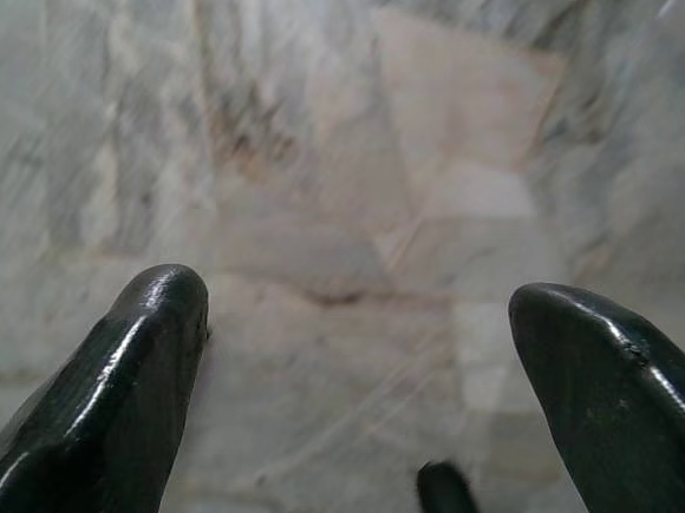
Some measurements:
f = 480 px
distance from the surface at (411, 367) to the surface at (402, 287)? (Unit: millimeters)
=> I get 114 millimeters.
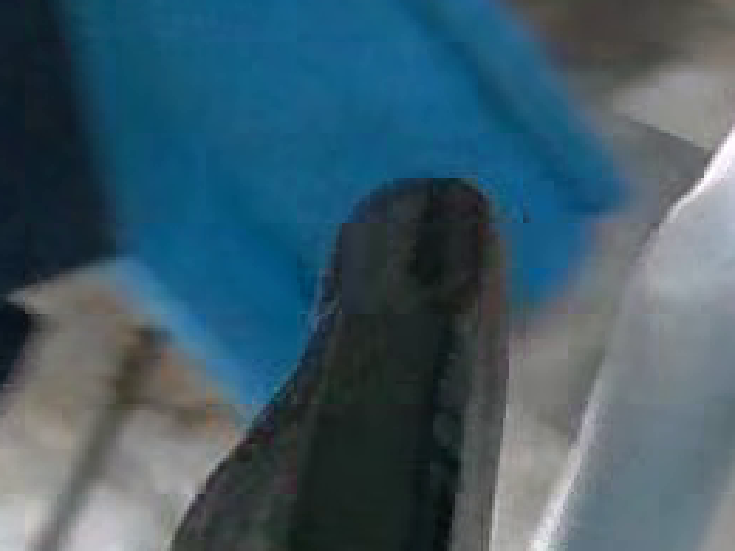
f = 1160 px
distance from the surface at (343, 442) to the surface at (682, 235)? (Unit: millimeters)
=> I get 37 millimeters.
